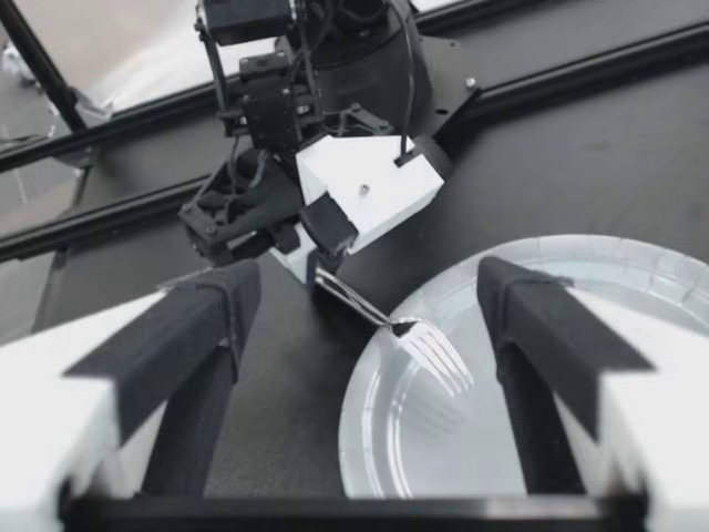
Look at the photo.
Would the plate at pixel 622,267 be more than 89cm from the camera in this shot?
nope
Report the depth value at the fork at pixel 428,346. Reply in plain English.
That's 46.5cm.
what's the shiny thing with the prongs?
a fork
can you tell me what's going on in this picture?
a black and white robot arm seems to be holding a fork over a white plate on a dark table, seen from between two gripper fingers.
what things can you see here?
there's a fork, a round white plate, a black and white robot arm, a dark tabletop and the gripper's own fingers.
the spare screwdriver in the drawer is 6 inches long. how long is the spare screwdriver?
the spare screwdriver is 6 inches long.
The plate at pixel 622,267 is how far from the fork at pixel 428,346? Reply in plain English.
Roughly 13.6cm in a straight line.
